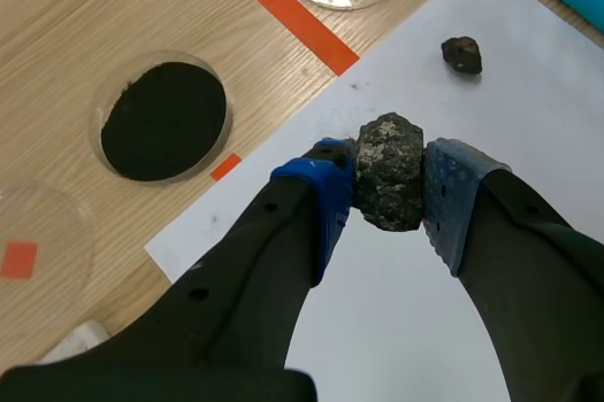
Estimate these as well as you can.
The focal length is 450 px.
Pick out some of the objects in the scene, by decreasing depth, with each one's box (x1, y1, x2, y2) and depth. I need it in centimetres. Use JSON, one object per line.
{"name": "clear petri dish", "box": [89, 51, 232, 185], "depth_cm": 29.7}
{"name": "black powder", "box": [101, 62, 227, 181], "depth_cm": 28.8}
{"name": "red object", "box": [211, 154, 242, 181], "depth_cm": 28.1}
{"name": "small dark brown rock", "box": [442, 37, 482, 75], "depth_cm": 28.0}
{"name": "red object", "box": [0, 241, 37, 279], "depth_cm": 26.8}

